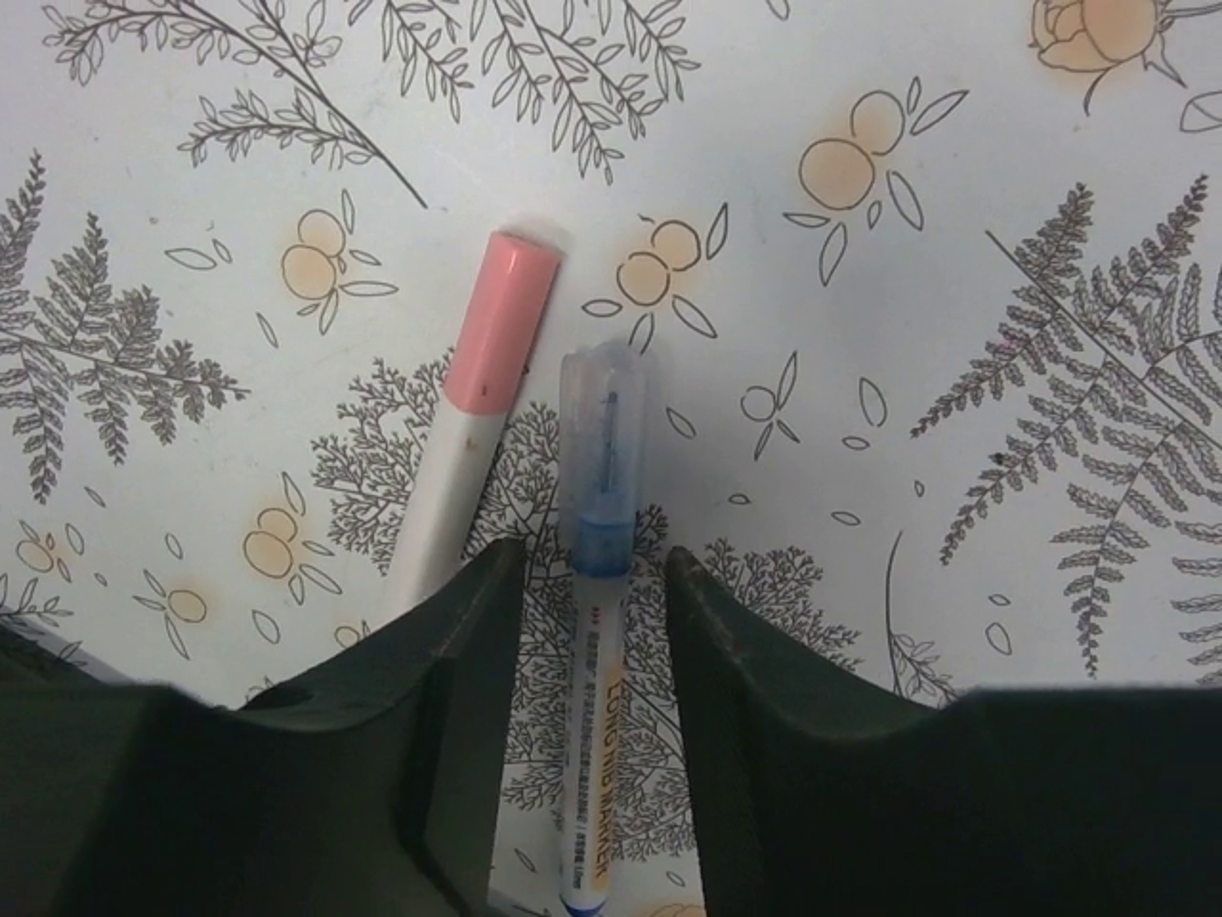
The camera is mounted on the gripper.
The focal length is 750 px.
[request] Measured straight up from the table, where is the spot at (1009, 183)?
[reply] 0.0 inches
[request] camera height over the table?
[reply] 5.4 inches
